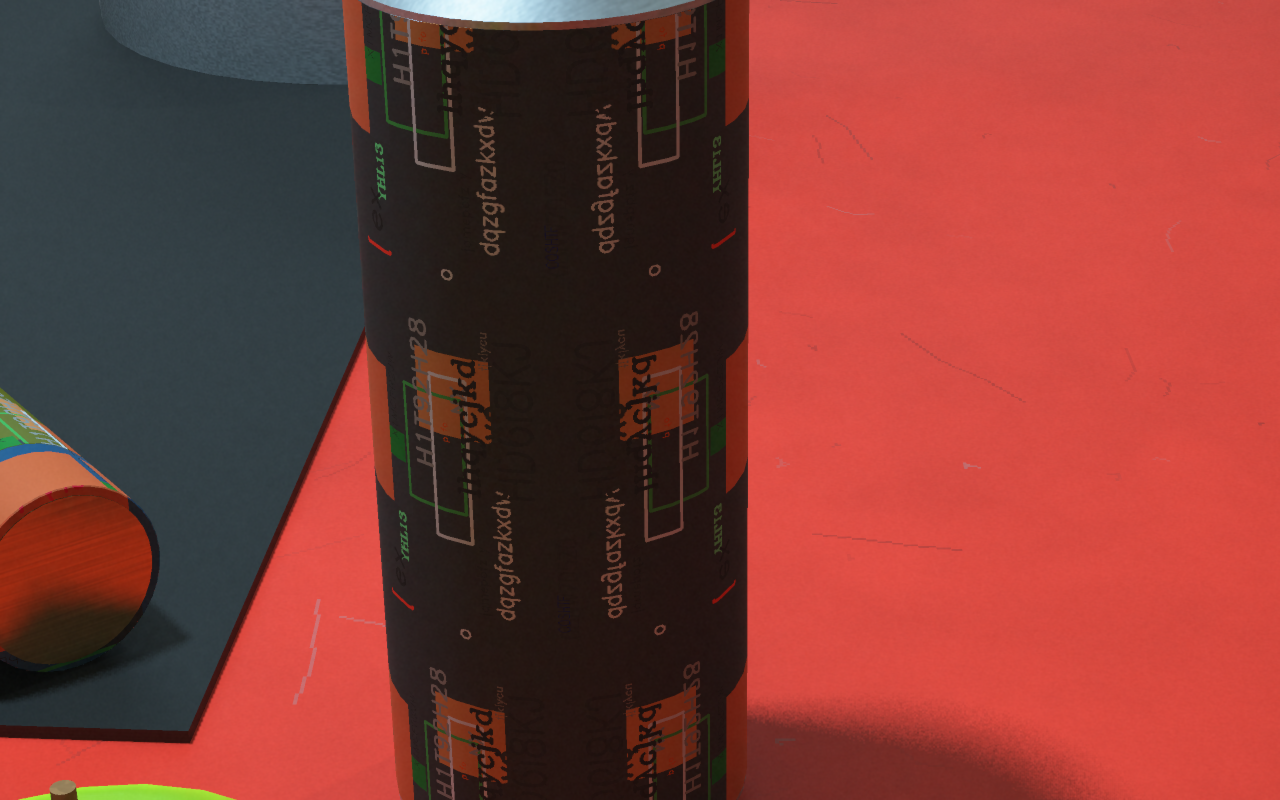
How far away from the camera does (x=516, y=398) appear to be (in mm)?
328

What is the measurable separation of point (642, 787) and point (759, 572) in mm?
94

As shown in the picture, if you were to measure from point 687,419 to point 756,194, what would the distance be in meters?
0.280

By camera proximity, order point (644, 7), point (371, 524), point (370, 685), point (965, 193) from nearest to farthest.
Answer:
point (644, 7)
point (370, 685)
point (371, 524)
point (965, 193)

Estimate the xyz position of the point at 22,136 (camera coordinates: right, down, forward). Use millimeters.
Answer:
(-159, -68, 649)

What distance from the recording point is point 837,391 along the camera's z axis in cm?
51.1

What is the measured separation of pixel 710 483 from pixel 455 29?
75 millimetres

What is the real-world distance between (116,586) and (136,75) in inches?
12.06

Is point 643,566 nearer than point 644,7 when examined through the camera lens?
No

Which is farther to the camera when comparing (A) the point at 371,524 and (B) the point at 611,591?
(A) the point at 371,524

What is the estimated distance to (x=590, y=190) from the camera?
1.035 ft

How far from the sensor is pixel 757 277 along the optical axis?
564 millimetres

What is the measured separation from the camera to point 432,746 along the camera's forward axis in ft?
1.182

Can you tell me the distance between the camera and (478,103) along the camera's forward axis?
0.311m

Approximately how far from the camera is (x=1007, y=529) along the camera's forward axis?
45.8cm

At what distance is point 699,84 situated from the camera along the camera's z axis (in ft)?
1.043

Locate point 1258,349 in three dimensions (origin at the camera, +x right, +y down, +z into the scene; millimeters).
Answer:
(129, -11, 526)

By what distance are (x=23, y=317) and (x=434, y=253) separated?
0.246m

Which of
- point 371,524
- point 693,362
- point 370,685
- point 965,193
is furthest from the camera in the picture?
point 965,193

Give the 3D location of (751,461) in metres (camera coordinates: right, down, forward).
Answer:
(0.021, 0.012, 0.484)

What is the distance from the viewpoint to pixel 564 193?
1.034 feet

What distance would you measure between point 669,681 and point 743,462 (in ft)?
0.106
